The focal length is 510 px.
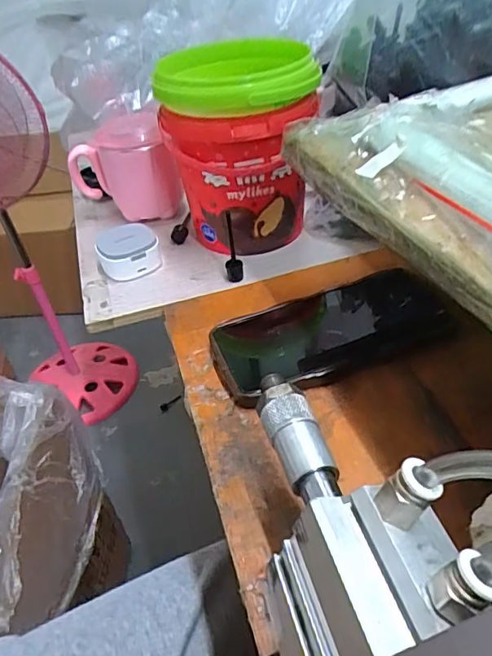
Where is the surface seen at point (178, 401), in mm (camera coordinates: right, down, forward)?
(-172, 189, 1313)

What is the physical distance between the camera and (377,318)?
21.63 inches

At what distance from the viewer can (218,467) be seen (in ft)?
0.982

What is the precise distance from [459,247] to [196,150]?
259 mm

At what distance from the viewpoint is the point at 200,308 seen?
16.33 inches

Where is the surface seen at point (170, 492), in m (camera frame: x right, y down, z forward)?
(-0.161, 0.353, 1.098)

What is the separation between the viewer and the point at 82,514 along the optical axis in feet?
2.209

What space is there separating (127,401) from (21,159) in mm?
620

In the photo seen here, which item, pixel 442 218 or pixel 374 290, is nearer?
pixel 442 218

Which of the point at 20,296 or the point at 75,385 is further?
the point at 20,296

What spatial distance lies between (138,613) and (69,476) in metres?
0.337

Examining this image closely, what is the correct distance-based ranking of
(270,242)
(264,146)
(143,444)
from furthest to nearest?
(143,444)
(270,242)
(264,146)

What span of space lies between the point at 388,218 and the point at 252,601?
19.2cm

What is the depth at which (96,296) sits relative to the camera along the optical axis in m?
0.452

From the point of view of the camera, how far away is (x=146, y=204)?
62.0cm

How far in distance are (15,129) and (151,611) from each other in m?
0.892

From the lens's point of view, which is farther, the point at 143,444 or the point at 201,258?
the point at 143,444

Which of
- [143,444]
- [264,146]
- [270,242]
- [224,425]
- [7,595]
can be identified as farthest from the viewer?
[143,444]

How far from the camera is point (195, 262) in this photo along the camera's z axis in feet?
1.559

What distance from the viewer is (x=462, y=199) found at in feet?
0.722

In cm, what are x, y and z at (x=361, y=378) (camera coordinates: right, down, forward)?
(7.6, 3.4, 33.8)

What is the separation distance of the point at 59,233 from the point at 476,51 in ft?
4.182

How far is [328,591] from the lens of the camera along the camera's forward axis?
0.163 metres
